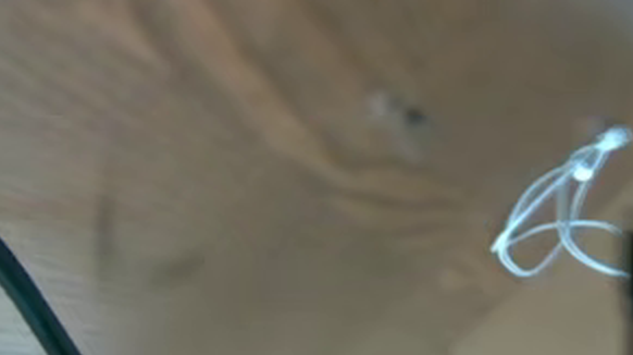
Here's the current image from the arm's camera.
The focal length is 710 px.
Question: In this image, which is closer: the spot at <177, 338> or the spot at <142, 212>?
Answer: spot at <142, 212>

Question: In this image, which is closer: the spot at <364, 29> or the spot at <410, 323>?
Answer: spot at <364, 29>

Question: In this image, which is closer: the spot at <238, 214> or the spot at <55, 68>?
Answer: spot at <55, 68>

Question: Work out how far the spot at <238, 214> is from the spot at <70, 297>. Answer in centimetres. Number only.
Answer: 7.5

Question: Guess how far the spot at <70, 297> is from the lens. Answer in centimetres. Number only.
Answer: 26.1

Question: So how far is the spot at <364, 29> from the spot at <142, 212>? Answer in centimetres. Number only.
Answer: 10.4

